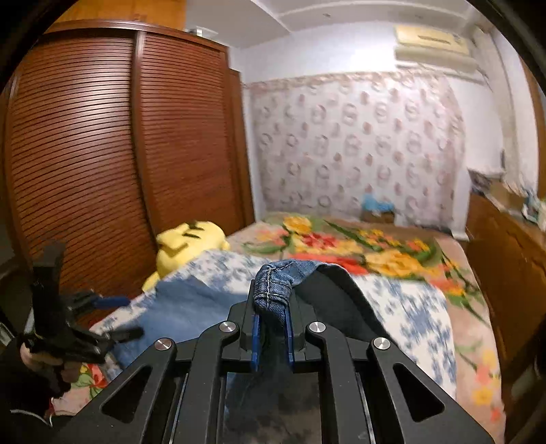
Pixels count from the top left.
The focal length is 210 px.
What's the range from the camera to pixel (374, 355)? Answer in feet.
0.2 feet

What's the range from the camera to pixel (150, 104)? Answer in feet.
2.9 feet

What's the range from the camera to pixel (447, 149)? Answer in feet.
4.5 feet

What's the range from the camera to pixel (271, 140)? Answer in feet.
7.0 feet

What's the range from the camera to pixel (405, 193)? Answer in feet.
5.6 feet

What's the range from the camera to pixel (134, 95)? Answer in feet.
2.6 feet

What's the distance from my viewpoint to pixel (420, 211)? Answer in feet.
5.5 feet

